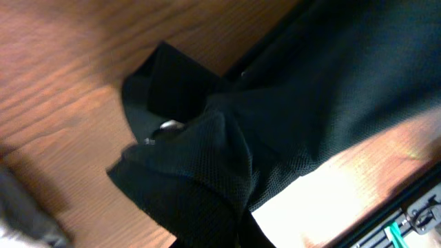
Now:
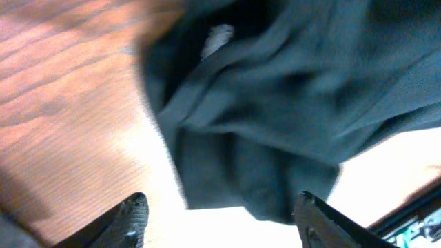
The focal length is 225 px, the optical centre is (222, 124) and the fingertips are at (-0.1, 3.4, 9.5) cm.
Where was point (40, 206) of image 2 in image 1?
[64, 199]
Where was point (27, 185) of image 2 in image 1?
[54, 181]
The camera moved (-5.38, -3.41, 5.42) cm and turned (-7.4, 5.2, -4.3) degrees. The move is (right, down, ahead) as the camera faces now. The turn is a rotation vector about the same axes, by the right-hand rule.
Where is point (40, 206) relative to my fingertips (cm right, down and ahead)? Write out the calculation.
In image 1: (64, 199)
Lens distortion: small
Without the rotation = (64, 199) rotated by (7.4, -5.2, 4.3) degrees = (33, 159)
Disparity in y = 159 - 206 = -47 px
Pixels from centre = 159 - 124 = 35 px
Depth = (focal length · move down - pixels from centre · move ahead) / disparity = (225 · (-3.41) - 35 · 5.42) / (-47) = (-767.25 - 189.7) / (-47) = -956.95 / (-47) = 20.4 cm
Right of the camera ≈ -16.7 cm
Down from the camera ≈ 7.6 cm
From the fingertips = (right, down, depth) - fingertips = (-16.7, 7.6, 20.4) - (-0.1, 3.4, 9.5) = (-16.6, 4.2, 10.9) cm
Between the fingers? no
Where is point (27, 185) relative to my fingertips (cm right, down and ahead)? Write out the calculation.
In image 1: (54, 181)
Lens distortion: small
Without the rotation = (54, 181) rotated by (7.4, -5.2, 4.3) degrees = (21, 140)
Disparity in y = 140 - 185 = -45 px
Pixels from centre = 140 - 124 = 16 px
Depth = (focal length · move down - pixels from centre · move ahead) / disparity = (225 · (-3.41) - 16 · 5.42) / (-45) = (-767.25 - 86.72) / (-45) = -853.97 / (-45) = 19.0 cm
Right of the camera ≈ -16.8 cm
Down from the camera ≈ 5.3 cm
From the fingertips = (right, down, depth) - fingertips = (-16.8, 5.3, 19.0) - (-0.1, 3.4, 9.5) = (-16.7, 1.9, 9.5) cm
Between the fingers? no
